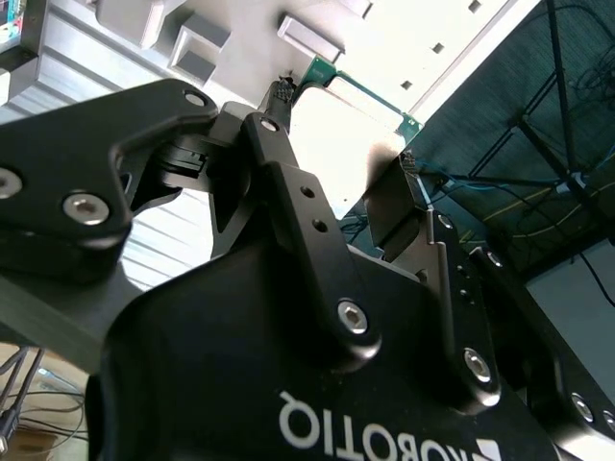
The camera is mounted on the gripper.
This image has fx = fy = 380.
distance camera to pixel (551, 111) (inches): 48.4
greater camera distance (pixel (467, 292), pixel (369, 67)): pixel (369, 67)
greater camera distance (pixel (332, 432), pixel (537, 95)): pixel (537, 95)
